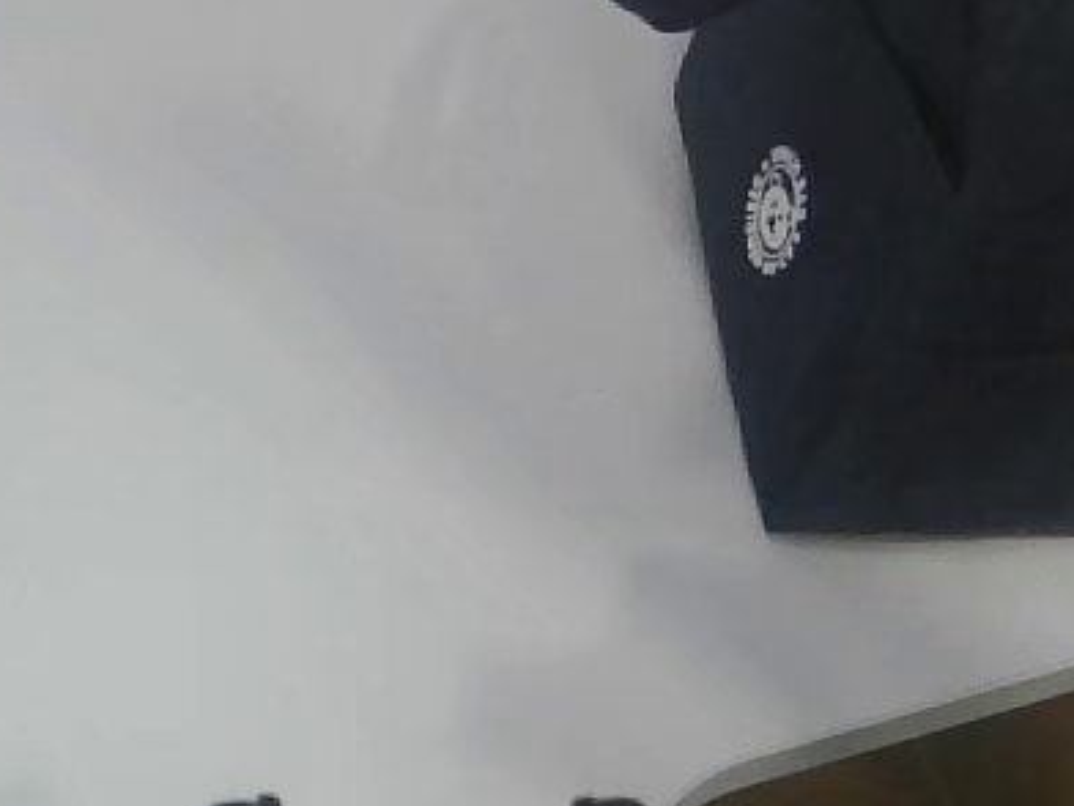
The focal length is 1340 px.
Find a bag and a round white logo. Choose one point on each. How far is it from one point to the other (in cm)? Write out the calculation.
Bag: at (982, 149), depth ~ 27.2 cm
Round white logo: at (779, 187), depth ~ 36.1 cm
Offset in the image plane ~ 2.2 cm
Depth offset = 36.1 - 27.2 = 8.9 cm
Distance = sqrt(offset in the image plane**2 + depth offset**2) = sqrt(2.2**2 + 8.9**2) = 9.2 cm
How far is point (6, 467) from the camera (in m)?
0.41
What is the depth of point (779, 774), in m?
0.34
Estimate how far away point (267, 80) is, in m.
0.51
